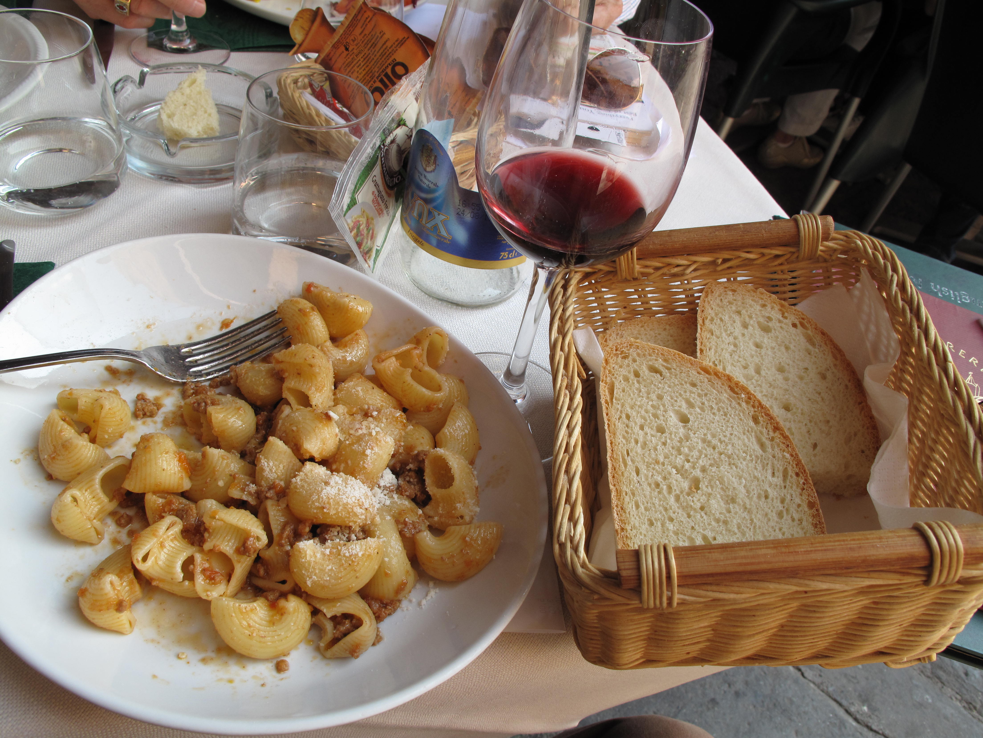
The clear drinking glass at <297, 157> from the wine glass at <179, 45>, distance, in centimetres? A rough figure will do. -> 20 centimetres
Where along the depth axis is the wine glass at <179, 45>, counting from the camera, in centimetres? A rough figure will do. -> 62 centimetres
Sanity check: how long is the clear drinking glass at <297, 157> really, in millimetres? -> 97 millimetres
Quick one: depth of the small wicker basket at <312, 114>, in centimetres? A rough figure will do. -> 50 centimetres
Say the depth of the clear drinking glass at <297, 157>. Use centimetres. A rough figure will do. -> 50 centimetres
